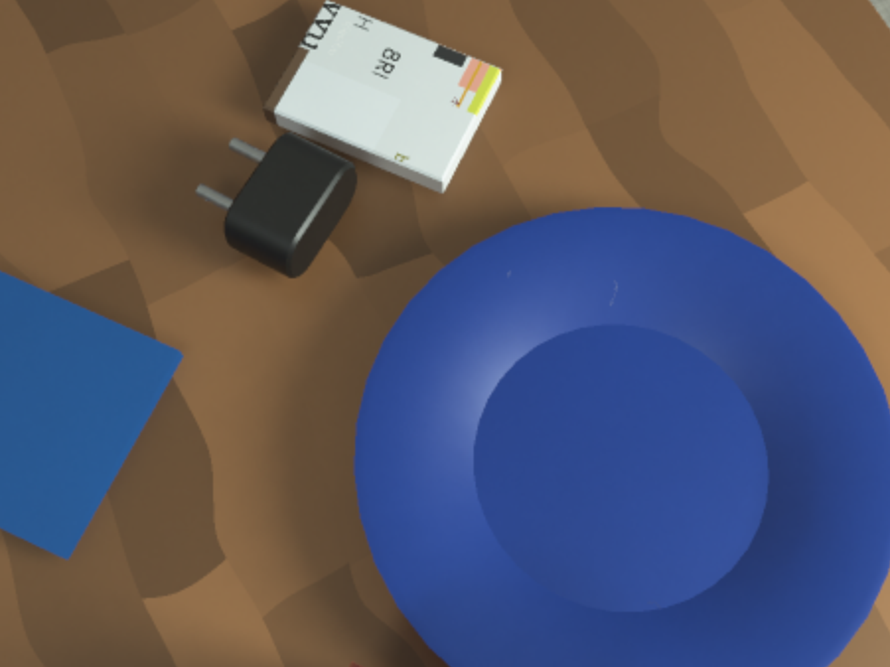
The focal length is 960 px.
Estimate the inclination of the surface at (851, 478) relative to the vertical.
74 degrees
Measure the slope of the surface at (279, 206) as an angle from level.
0 degrees
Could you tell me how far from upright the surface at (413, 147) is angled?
90 degrees
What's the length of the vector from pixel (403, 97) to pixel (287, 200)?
58 mm
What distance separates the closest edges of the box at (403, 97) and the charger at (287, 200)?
8 mm
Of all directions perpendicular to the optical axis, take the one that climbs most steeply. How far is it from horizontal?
21 degrees
